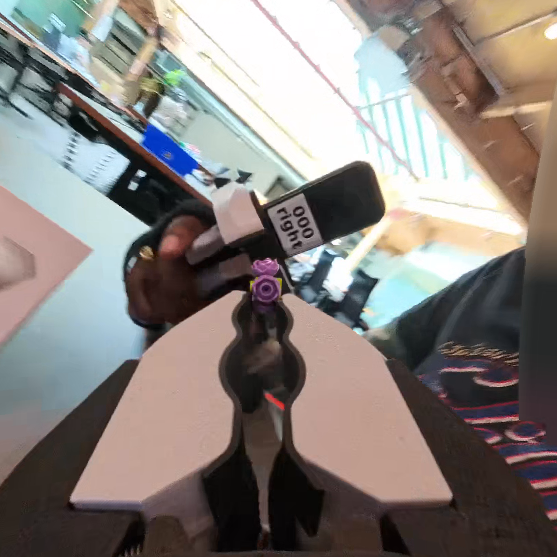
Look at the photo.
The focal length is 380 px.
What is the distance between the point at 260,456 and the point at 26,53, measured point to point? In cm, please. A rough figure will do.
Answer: 492 cm
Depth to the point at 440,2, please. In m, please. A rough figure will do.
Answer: 3.55 m
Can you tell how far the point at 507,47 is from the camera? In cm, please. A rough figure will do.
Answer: 380 cm
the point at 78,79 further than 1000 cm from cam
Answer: nope
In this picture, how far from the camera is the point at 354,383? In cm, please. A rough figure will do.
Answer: 9 cm
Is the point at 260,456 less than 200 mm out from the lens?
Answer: nope
